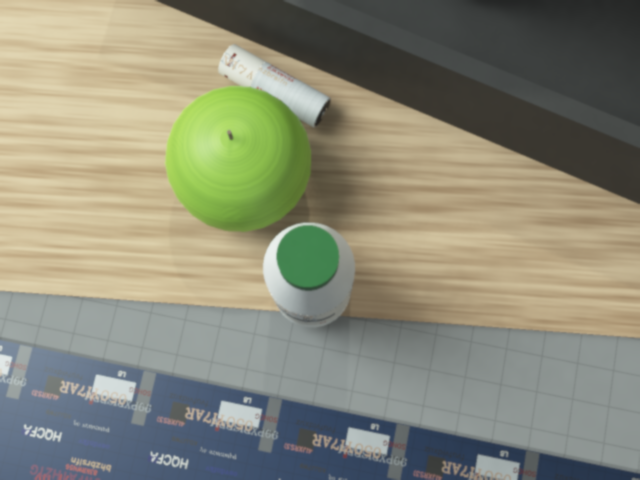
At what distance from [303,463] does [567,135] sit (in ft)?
2.374

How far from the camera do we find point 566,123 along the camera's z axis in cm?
44.3

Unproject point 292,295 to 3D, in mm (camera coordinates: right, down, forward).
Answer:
(-14, 27, 406)

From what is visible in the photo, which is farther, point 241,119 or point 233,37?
point 233,37

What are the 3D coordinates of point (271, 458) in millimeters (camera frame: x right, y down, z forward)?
(-63, 286, 1071)

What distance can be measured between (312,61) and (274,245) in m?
0.153

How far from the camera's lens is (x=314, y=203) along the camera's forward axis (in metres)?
0.506

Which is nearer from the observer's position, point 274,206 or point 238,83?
point 274,206

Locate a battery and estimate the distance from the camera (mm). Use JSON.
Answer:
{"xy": [275, 83], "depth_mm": 499}

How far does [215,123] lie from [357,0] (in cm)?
15.3

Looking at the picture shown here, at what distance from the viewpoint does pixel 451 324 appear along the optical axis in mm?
492

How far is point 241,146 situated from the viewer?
43.3cm

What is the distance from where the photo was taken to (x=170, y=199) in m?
0.507

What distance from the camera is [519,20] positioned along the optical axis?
0.525 metres

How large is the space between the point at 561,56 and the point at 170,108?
250 millimetres

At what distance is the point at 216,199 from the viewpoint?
440 millimetres

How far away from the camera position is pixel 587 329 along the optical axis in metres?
0.489

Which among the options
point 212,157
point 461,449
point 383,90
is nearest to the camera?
point 212,157
